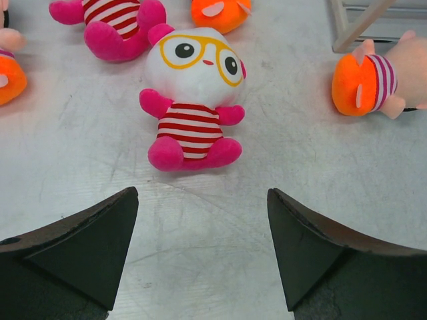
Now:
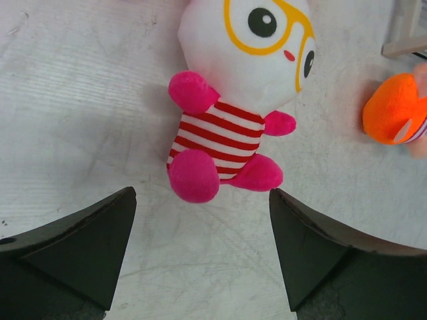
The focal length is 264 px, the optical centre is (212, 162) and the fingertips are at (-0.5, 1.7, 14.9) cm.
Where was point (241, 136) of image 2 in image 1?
[194, 122]
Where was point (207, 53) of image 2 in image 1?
[159, 78]
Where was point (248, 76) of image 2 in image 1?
[184, 81]
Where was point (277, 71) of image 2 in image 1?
[202, 73]
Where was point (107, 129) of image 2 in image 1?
[119, 148]
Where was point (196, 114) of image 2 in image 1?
[162, 116]
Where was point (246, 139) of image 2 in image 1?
[200, 124]
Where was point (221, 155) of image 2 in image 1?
[184, 137]
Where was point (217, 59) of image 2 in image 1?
[165, 80]
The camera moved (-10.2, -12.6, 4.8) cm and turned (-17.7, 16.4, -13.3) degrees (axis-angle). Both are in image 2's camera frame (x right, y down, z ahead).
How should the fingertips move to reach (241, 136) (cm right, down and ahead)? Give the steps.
Same point in image 1: (194, 122)
Lens distortion: small
With the camera's turn undone = (194, 122) rotated by (17.7, -16.4, 13.3) degrees = (130, 12)
Shift in y = 12 - 136 = -124 px
Pixels from centre = 12 - 162 = -150 px
Depth = (focal length × move down - pixels from centre × move ahead) / shift = (264 × (-12.6) - (-150) × 4.8) / (-124) = (-3326.4 - (-720)) / (-124) = -2606.4 / (-124) = 21.0 cm
Right of the camera = (x - centre x) × depth / focal length = (241 - 212) × 21.0 / 264 = 2.3 cm
Down from the camera = (y - centre y) × depth / focal length = (136 - 162) × 21.0 / 264 = -2.1 cm
Offset = (right, down, depth) - fingertips = (2.3, -2.1, 21.0) - (-0.5, 1.7, 14.9) = (2.8, -3.8, 6.1) cm
Between the fingers? no
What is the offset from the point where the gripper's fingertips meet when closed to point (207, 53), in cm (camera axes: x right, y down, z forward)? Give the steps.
Same point in image 1: (159, 78)
Lens distortion: small
With the camera's turn undone = (159, 78) rotated by (17.7, -16.4, 13.3) degrees = (94, -66)
Shift in y = -66 - 53 = -119 px
Pixels from centre = -66 - 162 = -228 px
Depth = (focal length × move down - pixels from centre × move ahead) / shift = (264 × (-12.6) - (-228) × 4.8) / (-119) = (-3326.4 - (-1094.4)) / (-119) = -2232 / (-119) = 18.8 cm
Right of the camera = (x - centre x) × depth / focal length = (207 - 212) × 18.8 / 264 = -0.4 cm
Down from the camera = (y - centre y) × depth / focal length = (53 - 162) × 18.8 / 264 = -7.8 cm
Offset = (right, down, depth) - fingertips = (-0.4, -7.8, 18.8) - (-0.5, 1.7, 14.9) = (0.1, -9.5, 3.9) cm
Between the fingers? no
